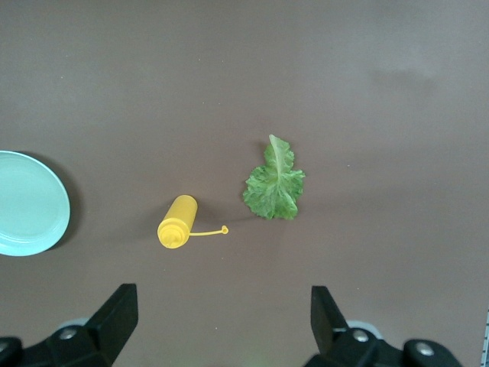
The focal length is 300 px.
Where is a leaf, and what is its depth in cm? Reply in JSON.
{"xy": [273, 189], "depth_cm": 56.8}
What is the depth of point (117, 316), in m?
0.13
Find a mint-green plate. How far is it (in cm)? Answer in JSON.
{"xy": [34, 202], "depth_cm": 54.8}
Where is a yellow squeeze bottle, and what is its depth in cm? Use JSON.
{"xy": [176, 227], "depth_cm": 43.1}
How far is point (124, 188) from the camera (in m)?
0.56
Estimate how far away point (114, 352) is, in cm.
12.4
